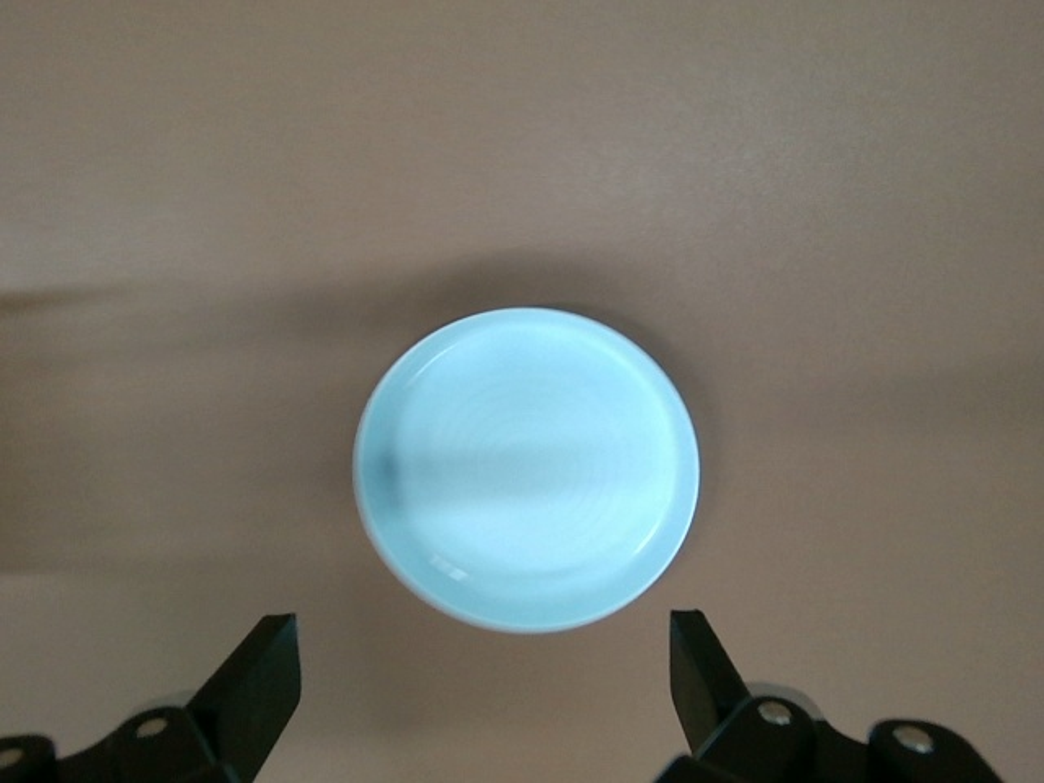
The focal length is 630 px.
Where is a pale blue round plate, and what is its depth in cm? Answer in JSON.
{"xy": [527, 455], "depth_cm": 35.2}
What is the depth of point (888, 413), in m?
0.335
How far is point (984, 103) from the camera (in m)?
0.297
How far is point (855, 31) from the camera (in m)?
0.294
